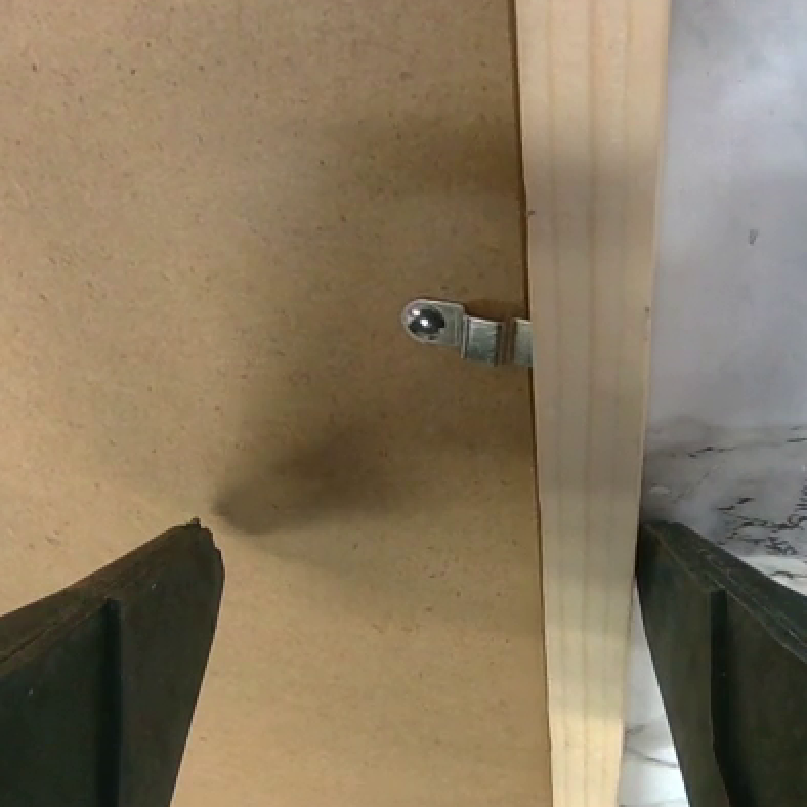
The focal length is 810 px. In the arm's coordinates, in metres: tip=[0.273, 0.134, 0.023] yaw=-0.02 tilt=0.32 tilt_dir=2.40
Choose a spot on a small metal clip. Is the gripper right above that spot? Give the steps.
Small metal clip: at (488, 341)
Going straight down, the gripper lands at: (436, 519)
Gap right in the picture: about 0.010 m
Gap up in the picture: about 0.041 m
Picture right, in the arm's axes = (cos(yaw), sin(yaw)) = (cos(-0.02), sin(-0.02)) = (1.000, -0.020)
Picture up, in the arm's axes = (-sin(yaw), cos(yaw)) = (0.020, 1.000)
Move = gap right * picture right + gap up * picture up = 0.010 * (1.000, -0.020) + 0.041 * (0.020, 1.000) = (0.011, 0.041) m
Target = tip + move = (0.273, 0.134) + (0.011, 0.041) = (0.284, 0.175) m
Length of the move = sqrt(0.011^2 + 0.041^2) = 0.042 m
Lined up (within 0.02 m)? 0.042 >= 0.02, so no
